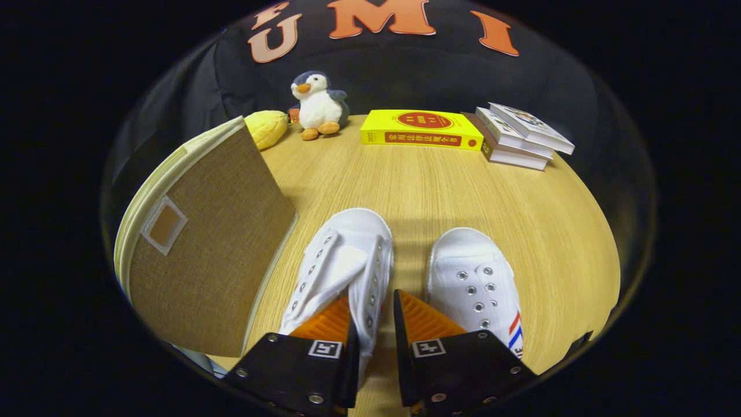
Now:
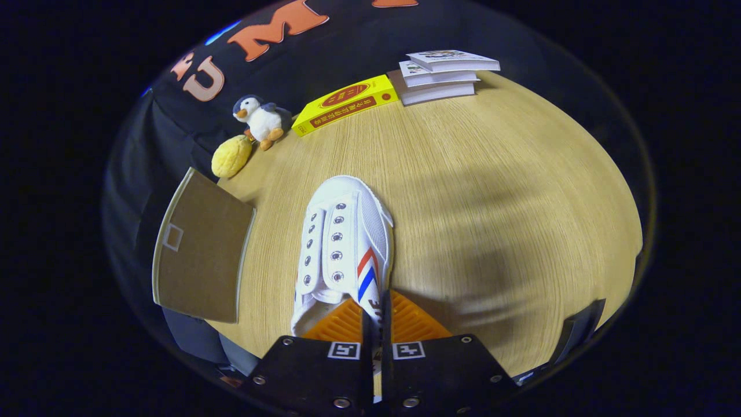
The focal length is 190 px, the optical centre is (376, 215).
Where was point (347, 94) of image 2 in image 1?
[428, 121]
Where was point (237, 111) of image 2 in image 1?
[300, 83]
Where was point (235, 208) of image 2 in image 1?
[276, 207]
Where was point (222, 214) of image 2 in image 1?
[258, 210]
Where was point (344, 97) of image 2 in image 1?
[426, 123]
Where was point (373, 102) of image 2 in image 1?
[458, 142]
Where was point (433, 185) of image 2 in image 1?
[523, 253]
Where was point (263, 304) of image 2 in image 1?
hidden
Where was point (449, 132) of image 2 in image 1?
[529, 205]
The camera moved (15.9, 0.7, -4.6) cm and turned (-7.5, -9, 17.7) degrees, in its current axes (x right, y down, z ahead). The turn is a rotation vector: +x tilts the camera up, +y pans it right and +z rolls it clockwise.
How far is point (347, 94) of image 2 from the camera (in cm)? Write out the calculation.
Same point in image 1: (428, 121)
Lens distortion: too large to triangulate
Depth by eye ≈ 36.5 cm
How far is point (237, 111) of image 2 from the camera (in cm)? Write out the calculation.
Same point in image 1: (300, 83)
Lens distortion: too large to triangulate
Depth by eye ≈ 35.5 cm
